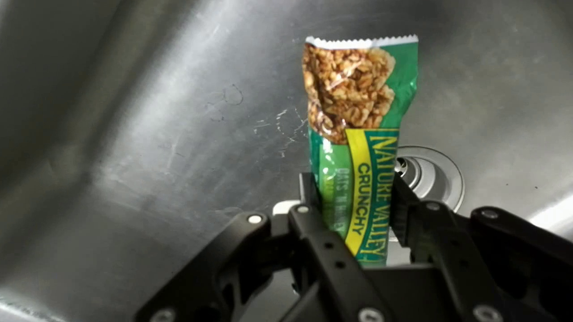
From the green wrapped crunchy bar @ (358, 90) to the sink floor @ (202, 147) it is 19 centimeters.
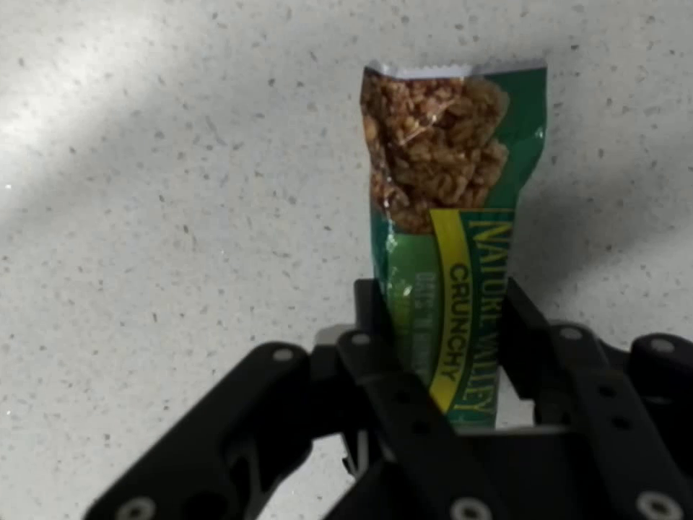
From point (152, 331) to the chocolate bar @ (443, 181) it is 14 centimeters.
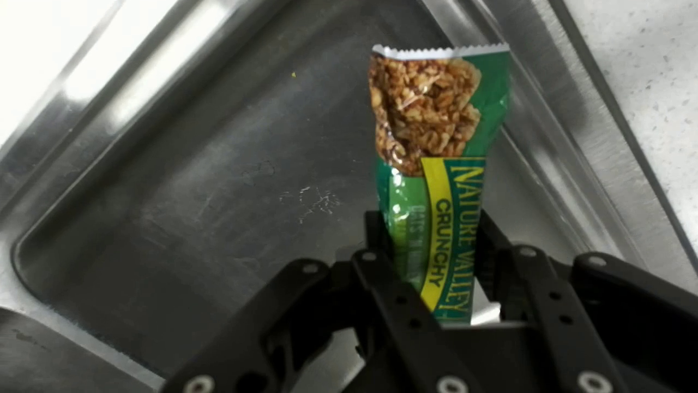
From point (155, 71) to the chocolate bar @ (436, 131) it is 16 centimeters.
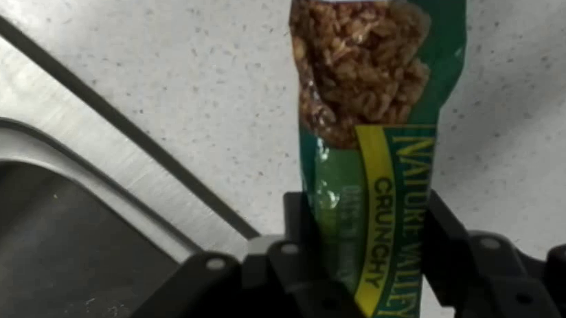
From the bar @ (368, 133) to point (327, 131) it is 1 centimeter.
